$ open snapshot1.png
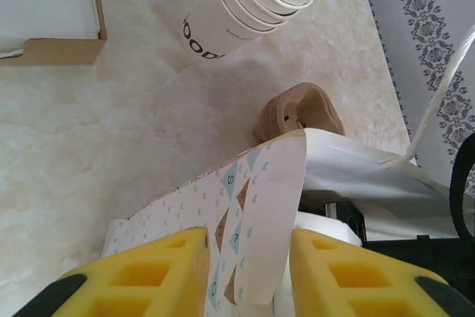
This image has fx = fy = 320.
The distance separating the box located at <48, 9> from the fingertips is 27.4 cm.
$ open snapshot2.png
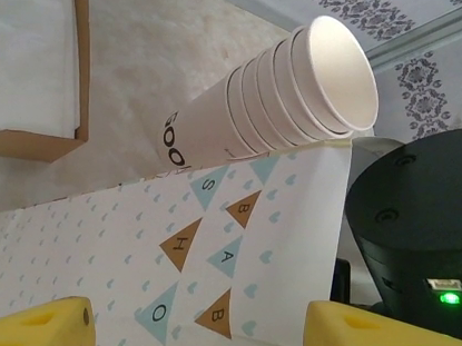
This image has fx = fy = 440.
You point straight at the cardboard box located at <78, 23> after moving 9.8 cm left and 1.7 cm up.
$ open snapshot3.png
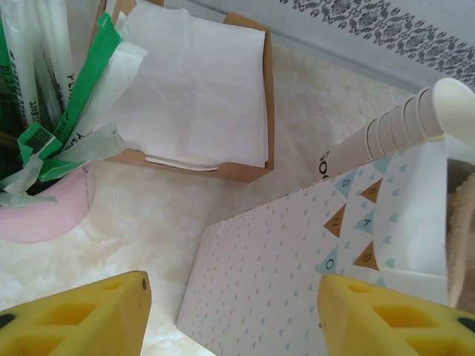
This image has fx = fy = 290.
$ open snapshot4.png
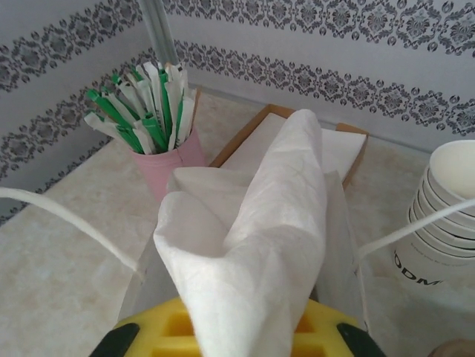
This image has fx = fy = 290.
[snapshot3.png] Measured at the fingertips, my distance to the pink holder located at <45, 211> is 15.1 cm.
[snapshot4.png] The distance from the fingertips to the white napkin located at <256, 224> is 2.5 cm.
